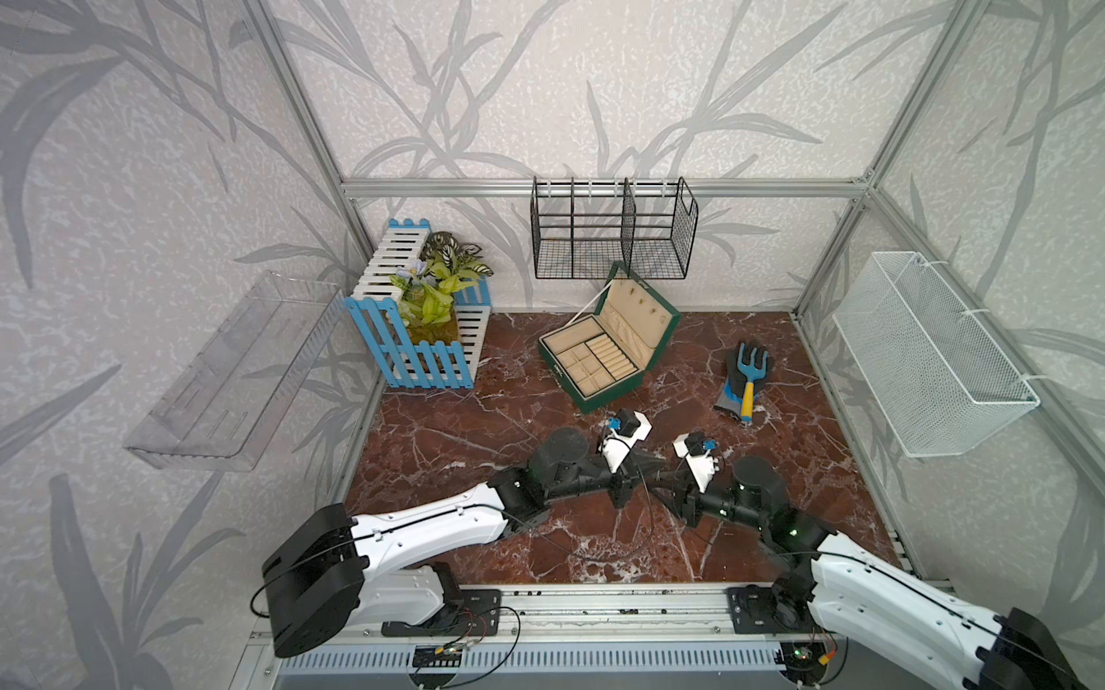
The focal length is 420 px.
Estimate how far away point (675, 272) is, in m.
0.92
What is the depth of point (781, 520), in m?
0.64
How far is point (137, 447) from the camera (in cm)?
53.5
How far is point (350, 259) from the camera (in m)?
1.04
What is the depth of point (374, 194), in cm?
99.1
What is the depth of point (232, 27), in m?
0.69
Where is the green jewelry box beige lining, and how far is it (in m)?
(596, 357), 1.052 m
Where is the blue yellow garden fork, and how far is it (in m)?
(751, 371), 1.074 m
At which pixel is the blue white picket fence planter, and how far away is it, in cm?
(374, 305), 86.4 cm
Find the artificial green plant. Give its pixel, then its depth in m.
(426, 287), 0.899 m
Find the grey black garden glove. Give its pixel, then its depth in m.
(729, 403), 1.030 m
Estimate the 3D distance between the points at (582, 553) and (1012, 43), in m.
1.12
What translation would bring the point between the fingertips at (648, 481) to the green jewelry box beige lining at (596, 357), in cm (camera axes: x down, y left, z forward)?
-21.7, 8.4, 28.3
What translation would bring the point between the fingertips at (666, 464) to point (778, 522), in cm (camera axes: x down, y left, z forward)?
7.3, -15.8, -5.2
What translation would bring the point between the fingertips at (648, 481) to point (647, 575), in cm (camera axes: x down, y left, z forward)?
18.3, -0.2, 2.4
